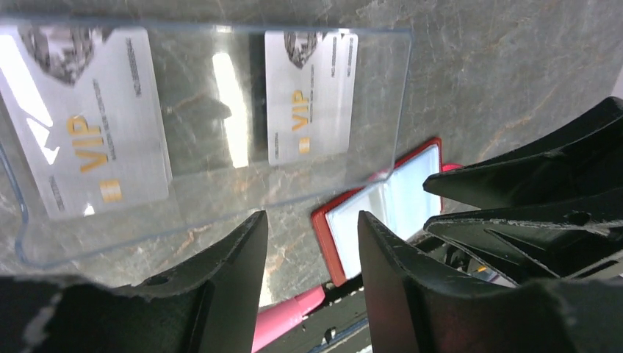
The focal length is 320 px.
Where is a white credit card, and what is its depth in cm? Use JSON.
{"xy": [310, 56], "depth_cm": 20.5}
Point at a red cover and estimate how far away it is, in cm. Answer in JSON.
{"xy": [319, 220], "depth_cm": 28.0}
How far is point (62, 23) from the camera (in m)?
0.15
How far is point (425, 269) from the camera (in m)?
0.08
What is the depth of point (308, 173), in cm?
26.2
